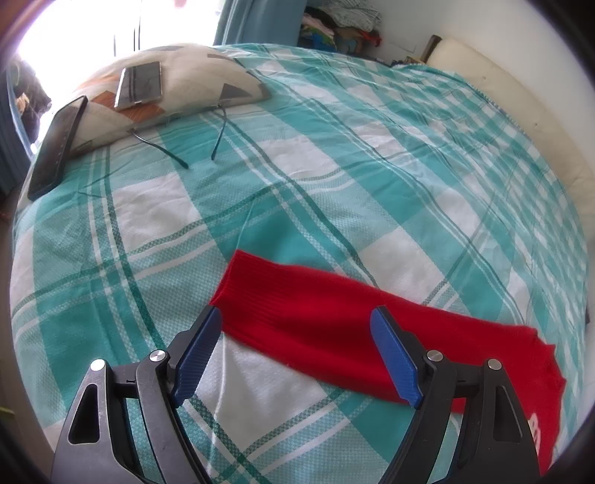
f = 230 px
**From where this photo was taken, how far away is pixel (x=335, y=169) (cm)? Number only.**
25.9

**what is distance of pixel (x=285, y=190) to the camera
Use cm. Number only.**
22.1

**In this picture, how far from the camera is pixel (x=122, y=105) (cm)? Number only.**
20.8

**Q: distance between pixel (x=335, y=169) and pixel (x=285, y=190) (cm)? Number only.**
7.9

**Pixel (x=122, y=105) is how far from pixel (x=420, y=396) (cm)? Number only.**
40.6

